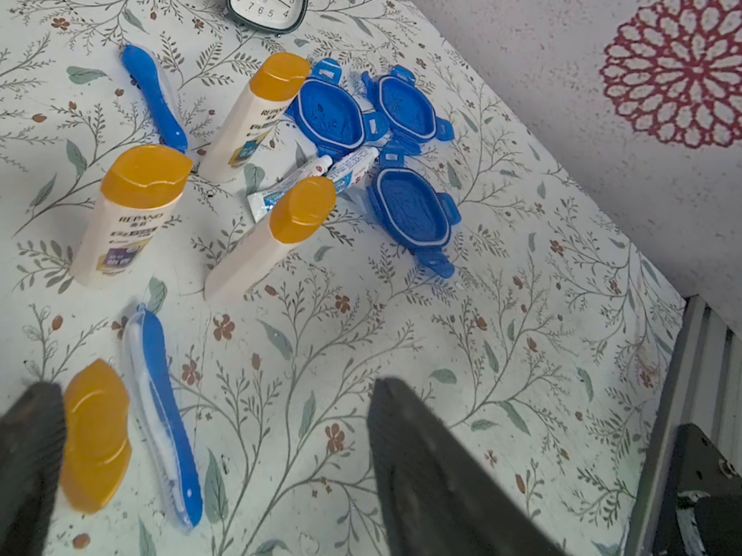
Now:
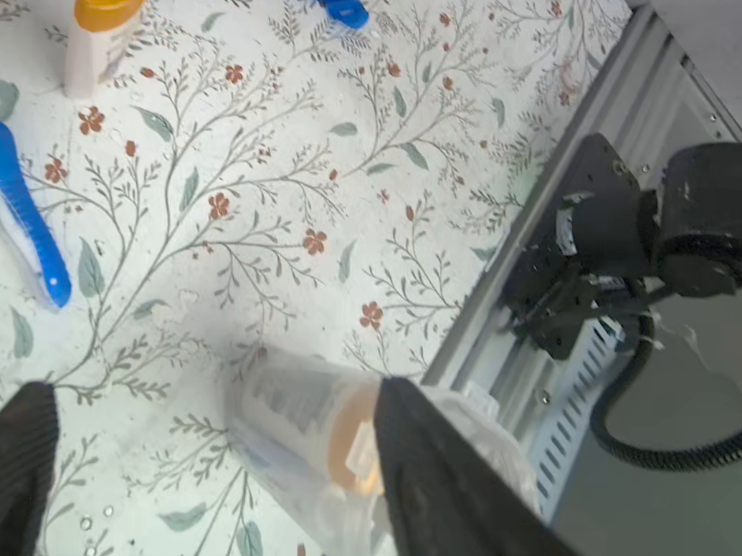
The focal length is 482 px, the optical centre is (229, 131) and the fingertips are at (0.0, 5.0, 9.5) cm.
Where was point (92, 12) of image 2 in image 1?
[292, 226]
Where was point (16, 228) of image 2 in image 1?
[158, 426]
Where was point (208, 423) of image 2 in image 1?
out of view
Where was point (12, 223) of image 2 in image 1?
[155, 420]
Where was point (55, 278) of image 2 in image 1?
[191, 490]
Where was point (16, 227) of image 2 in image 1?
[159, 424]
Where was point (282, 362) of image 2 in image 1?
out of view
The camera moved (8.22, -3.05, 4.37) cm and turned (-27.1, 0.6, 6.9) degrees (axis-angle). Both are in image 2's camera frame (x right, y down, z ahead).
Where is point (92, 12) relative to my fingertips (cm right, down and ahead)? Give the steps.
In image 1: (292, 226)
Lens distortion: small
Without the rotation = (292, 226) rotated by (27.1, -0.6, -6.9) degrees = (285, -15)
Parallax in x = 285 − 92 = 193 px
Pixels from centre = 285 − 229 = 56 px
Depth = (focal length × move right − pixels from centre × move ahead) ÷ parallax = (482 × 8.22 − 56 × 4.37) ÷ 193 = (3962.04 − 244.72) ÷ 193 = 3717.32 ÷ 193 = 19.3 cm
Right of the camera ≈ -5.5 cm
Down from the camera ≈ -4.5 cm
Offset = (right, down, depth) − fingertips = (-5.5, -4.5, 19.3) − (0.0, 5.0, 9.5) = (-5.5, -9.5, 9.8) cm
If I closed now, would that point be between the fingertips? no
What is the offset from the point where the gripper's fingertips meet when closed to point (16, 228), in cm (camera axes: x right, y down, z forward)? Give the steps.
In image 1: (158, 426)
Lens distortion: small
Without the rotation = (158, 426) rotated by (27.1, -0.6, -6.9) degrees = (182, 174)
Parallax in x = 182 − 16 = 166 px
Pixels from centre = 182 − 229 = -47 px
Depth = (focal length × move right − pixels from centre × move ahead) ÷ parallax = (482 × 8.22 − (-47) × 4.37) ÷ 166 = (3962.04 − (-205.39)) ÷ 166 = 4167.43 ÷ 166 = 25.1 cm
Right of the camera ≈ -11.1 cm
Down from the camera ≈ 4.8 cm
Offset = (right, down, depth) − fingertips = (-11.1, 4.8, 25.1) − (0.0, 5.0, 9.5) = (-11.1, -0.2, 15.6) cm
If I closed now, would that point be between the fingertips? no
